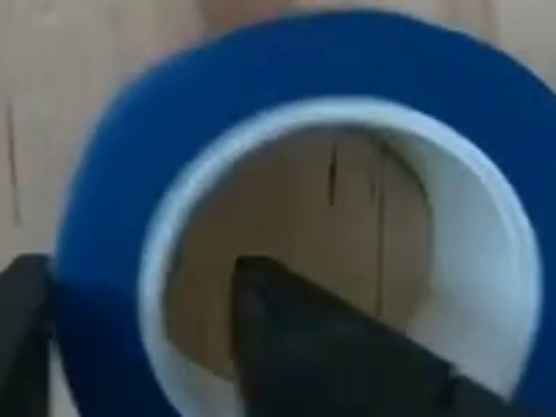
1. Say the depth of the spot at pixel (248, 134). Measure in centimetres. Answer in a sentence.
The range from the camera to the spot at pixel (248, 134) is 9.7 cm.
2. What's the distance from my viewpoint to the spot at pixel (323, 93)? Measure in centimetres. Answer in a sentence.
The spot at pixel (323, 93) lies at roughly 9.9 cm from the camera.
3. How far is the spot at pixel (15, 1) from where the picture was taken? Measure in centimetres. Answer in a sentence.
In camera coordinates, the spot at pixel (15, 1) has a depth of 11.1 cm.
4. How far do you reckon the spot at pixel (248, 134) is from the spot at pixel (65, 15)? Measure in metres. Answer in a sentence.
The real-world distance between the spot at pixel (248, 134) and the spot at pixel (65, 15) is approximately 0.033 m.
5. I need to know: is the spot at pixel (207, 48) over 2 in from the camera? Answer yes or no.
yes
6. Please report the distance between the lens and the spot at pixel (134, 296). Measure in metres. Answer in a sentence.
The depth of the spot at pixel (134, 296) is 0.096 m.
